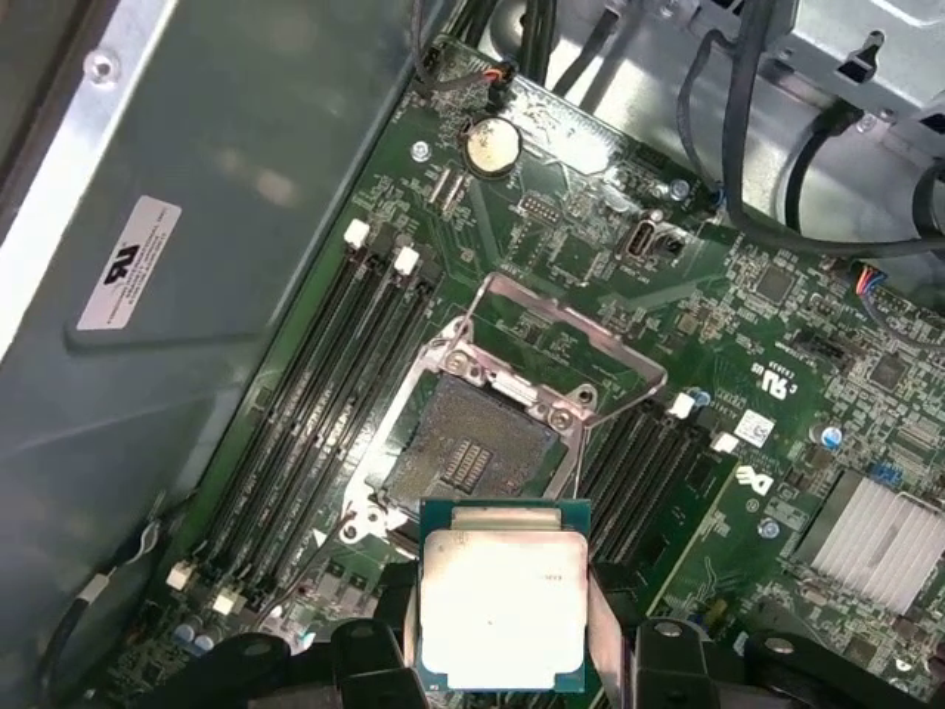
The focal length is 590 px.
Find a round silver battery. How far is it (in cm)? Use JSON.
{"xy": [492, 144], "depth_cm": 22.0}
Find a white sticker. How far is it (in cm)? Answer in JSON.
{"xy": [130, 265], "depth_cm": 12.0}
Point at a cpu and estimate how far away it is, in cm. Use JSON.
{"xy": [501, 600], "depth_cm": 14.5}
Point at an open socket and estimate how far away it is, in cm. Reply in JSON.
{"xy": [480, 443], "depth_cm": 23.1}
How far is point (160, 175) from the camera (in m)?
0.11
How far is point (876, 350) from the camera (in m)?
0.23
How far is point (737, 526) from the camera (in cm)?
23.7
